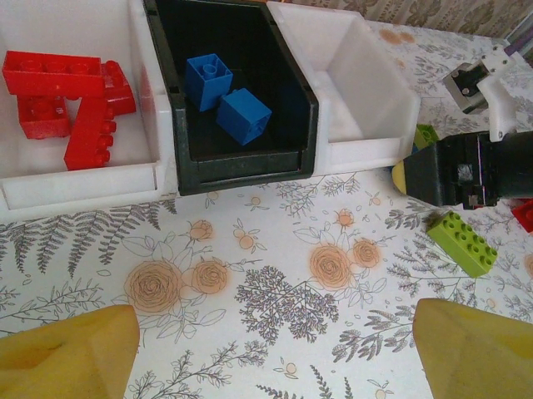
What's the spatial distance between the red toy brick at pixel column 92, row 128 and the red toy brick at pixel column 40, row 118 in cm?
4.3 cm

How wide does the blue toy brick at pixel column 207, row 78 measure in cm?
4.5 cm

